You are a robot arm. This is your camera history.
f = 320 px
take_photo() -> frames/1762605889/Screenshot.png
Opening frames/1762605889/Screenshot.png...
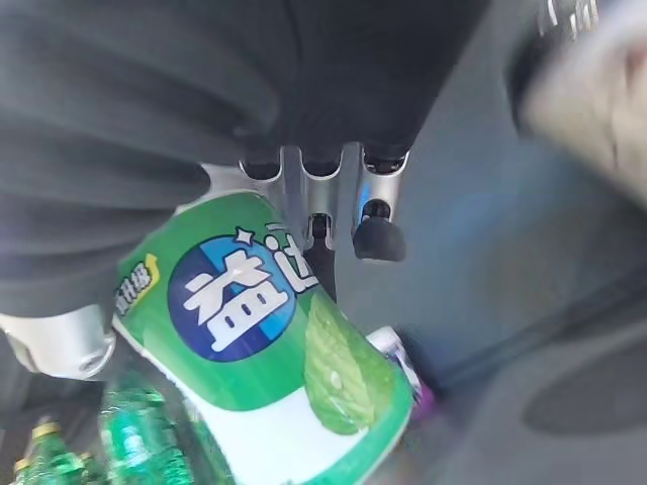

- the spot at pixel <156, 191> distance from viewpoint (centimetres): 6
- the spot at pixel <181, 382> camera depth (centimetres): 8
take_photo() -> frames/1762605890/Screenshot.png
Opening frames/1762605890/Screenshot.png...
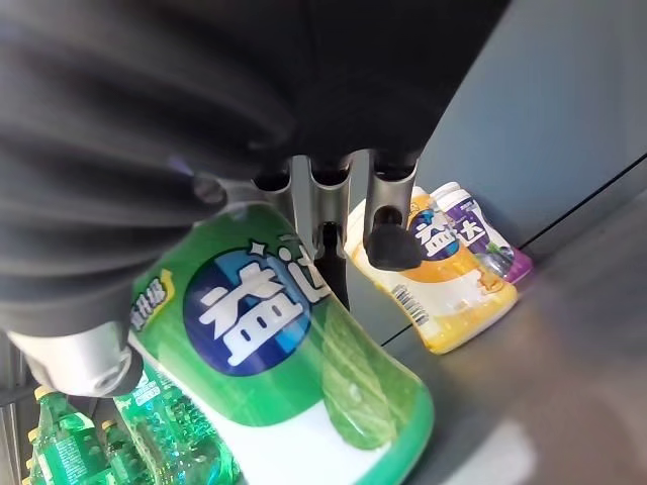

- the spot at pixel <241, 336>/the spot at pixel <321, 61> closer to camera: spot at pixel <321, 61>
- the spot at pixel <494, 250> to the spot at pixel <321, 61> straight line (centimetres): 22
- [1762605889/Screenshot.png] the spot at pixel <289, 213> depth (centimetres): 14
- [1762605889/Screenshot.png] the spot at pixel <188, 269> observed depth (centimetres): 8
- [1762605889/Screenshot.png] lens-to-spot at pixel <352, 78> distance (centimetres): 7
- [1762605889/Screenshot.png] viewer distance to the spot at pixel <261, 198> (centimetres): 10
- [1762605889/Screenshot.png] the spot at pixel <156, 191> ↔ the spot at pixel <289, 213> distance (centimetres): 8
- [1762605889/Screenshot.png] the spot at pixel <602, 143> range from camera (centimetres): 13
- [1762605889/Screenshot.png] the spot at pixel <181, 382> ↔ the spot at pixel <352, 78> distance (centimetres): 8
